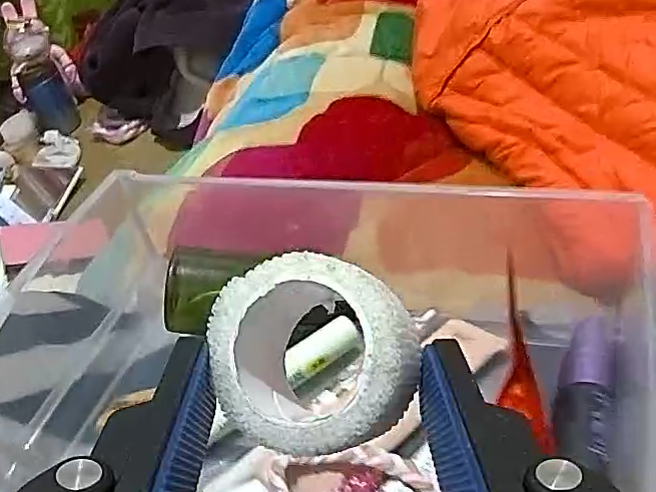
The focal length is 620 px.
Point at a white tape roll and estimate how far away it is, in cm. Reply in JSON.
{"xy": [259, 307], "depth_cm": 11.7}
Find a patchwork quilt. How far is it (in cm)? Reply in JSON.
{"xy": [314, 84], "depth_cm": 65.4}
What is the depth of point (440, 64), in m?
0.57
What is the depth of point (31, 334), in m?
0.26
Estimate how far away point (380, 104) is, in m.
0.60
